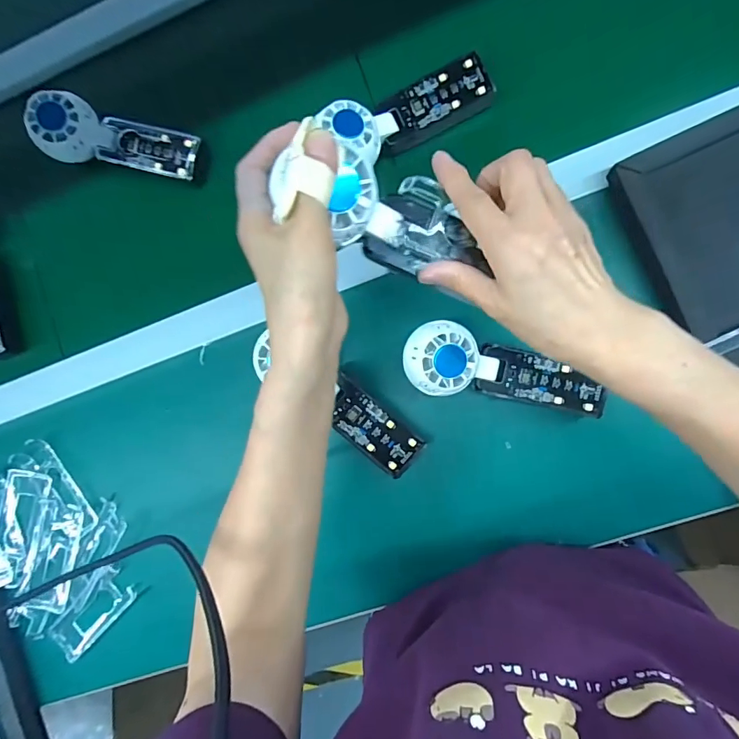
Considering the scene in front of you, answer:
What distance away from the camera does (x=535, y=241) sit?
0.24m

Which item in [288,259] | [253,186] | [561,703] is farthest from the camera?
[253,186]

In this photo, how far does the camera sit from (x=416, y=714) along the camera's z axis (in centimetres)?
18.2

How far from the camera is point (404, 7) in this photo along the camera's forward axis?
0.77 m

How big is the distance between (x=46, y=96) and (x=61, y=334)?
0.772ft

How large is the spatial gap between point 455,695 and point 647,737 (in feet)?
0.22

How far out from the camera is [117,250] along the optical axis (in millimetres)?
584

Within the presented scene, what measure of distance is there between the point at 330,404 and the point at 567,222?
0.561 feet

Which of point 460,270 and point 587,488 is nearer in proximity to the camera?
point 460,270

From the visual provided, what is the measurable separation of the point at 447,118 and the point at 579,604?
0.40 metres

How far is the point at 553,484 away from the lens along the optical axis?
0.43 metres

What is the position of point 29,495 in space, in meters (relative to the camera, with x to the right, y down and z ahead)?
(-0.350, 0.130, 0.470)

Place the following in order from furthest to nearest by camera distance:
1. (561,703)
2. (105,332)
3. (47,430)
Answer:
(105,332) → (47,430) → (561,703)

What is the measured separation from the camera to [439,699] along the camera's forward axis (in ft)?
0.59

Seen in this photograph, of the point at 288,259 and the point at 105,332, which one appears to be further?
the point at 105,332

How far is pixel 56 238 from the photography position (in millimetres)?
524

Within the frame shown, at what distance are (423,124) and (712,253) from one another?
10.53 inches

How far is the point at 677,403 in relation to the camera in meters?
0.24

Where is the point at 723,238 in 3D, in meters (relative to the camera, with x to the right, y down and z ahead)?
(0.289, -0.106, 0.373)

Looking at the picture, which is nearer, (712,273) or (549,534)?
(712,273)

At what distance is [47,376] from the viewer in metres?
0.51

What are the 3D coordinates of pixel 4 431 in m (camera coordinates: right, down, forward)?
(-0.388, 0.066, 0.486)

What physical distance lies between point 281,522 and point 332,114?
1.101ft
